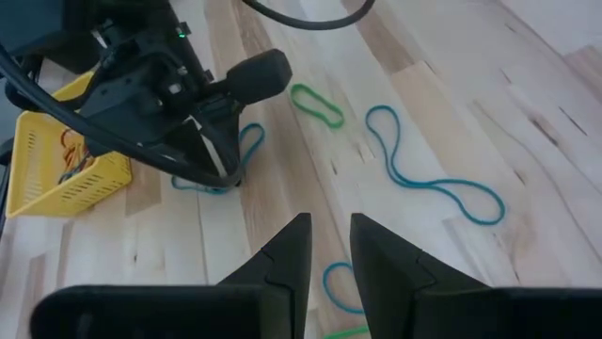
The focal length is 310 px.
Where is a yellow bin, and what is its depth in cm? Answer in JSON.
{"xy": [39, 197], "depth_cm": 33.2}
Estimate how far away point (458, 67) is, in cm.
28.0
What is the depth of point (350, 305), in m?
0.223
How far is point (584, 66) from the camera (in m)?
0.245
